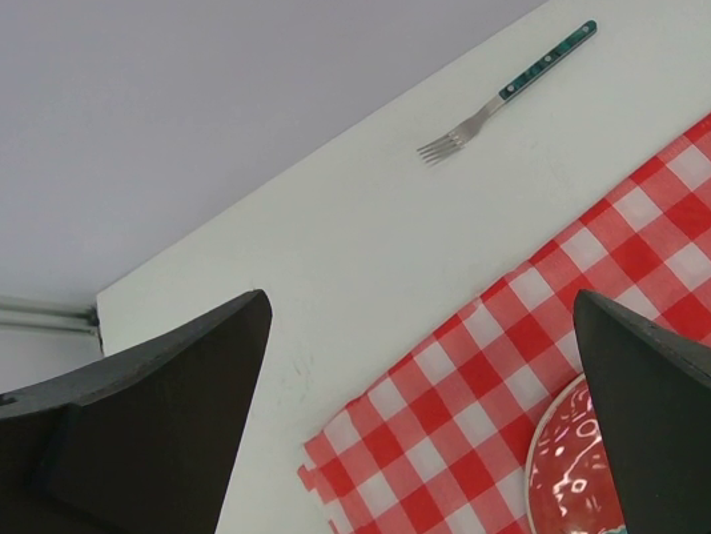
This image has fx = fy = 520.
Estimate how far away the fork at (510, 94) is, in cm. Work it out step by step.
Real span ≈ 21.5 cm
Edges: (423, 160), (596, 31)
Span in pixels = √((596 − 423)² + (160 − 31)²) = 216 px
Depth = focal length × real span ÷ span in pixels = 520 × 21.5 ÷ 216 = 51.8 cm
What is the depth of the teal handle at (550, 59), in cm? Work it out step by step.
Real span ≈ 11.6 cm
Edges: (501, 98), (595, 24)
Span in pixels = √((595 − 501)² + (98 − 24)²) = 120 px
Depth = focal length × real span ÷ span in pixels = 520 × 11.6 ÷ 120 = 50.3 cm
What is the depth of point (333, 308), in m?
0.55
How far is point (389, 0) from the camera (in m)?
0.47
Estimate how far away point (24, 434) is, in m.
0.06
